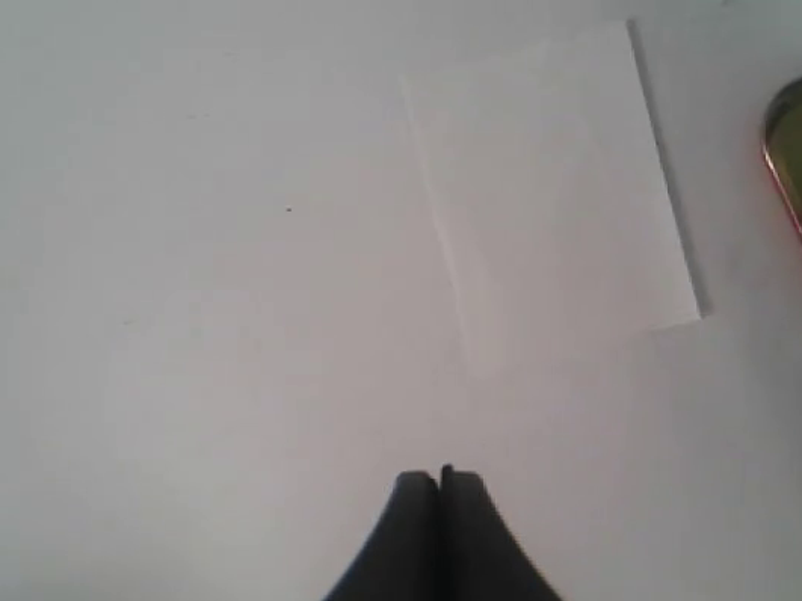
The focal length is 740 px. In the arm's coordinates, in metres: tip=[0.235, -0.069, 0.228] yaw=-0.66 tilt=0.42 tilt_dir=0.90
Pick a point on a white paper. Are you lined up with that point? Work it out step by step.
White paper: pixel (556, 219)
Where the gripper would land: (429, 425)
Gap right in the picture ~ 0.058 m
Gap up in the picture ~ 0.095 m
Picture right, in the arm's axes = (cos(yaw), sin(yaw)) = (cos(-0.66), sin(-0.66)) = (0.790, -0.613)
Picture up, in the arm's axes = (-sin(yaw), cos(yaw)) = (0.613, 0.790)
Move = gap right * picture right + gap up * picture up = 0.058 * (0.790, -0.613) + 0.095 * (0.613, 0.790) = (0.104, 0.039) m
New position = tip + move = (0.235, -0.069) + (0.104, 0.039) = (0.339, -0.030) m
Length of the move = sqrt(0.104**2 + 0.039**2) = 0.111 m
Lined up (within 0.02 m)? 0.111 >= 0.02, so no
